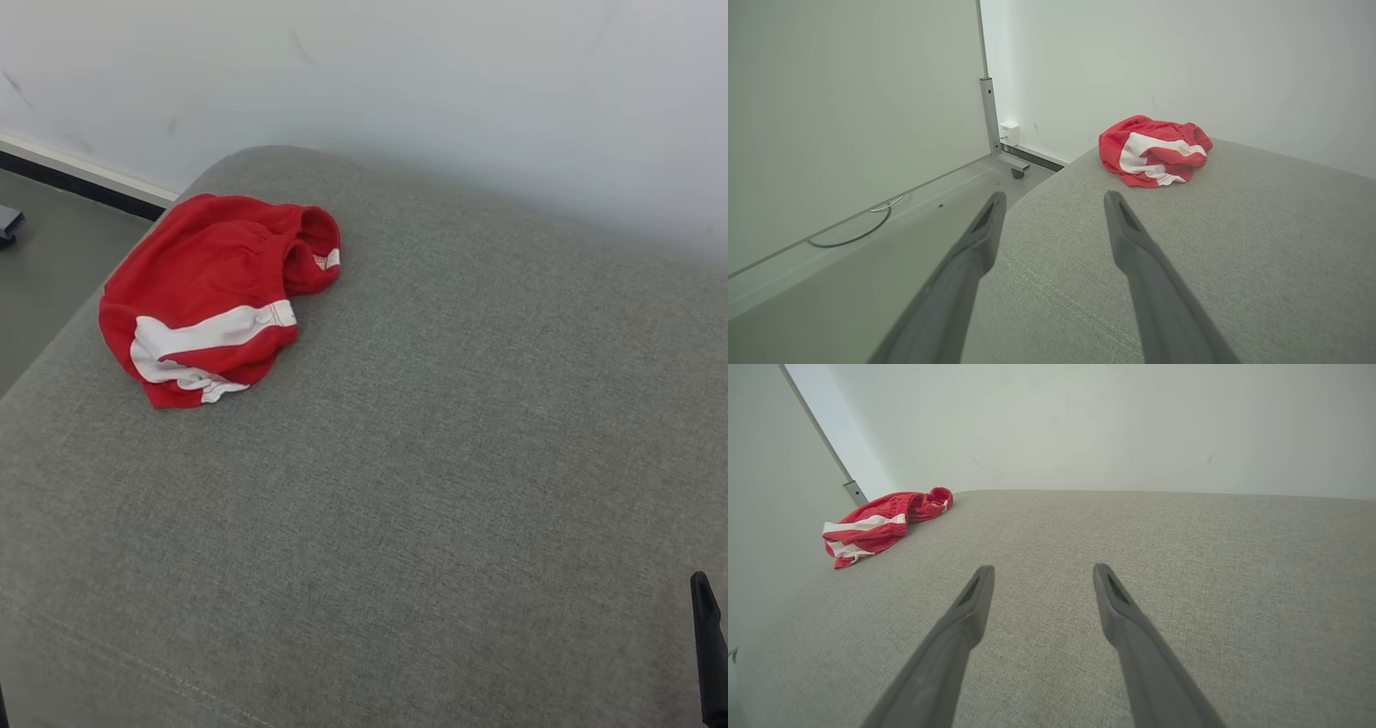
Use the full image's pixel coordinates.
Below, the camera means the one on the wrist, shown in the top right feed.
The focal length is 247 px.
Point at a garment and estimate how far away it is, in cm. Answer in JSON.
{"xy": [1153, 150], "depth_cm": 32.6}
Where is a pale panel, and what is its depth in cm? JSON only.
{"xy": [839, 111], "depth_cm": 61.0}
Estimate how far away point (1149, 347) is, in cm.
6.6
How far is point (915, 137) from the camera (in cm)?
78.3
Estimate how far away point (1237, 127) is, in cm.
61.6
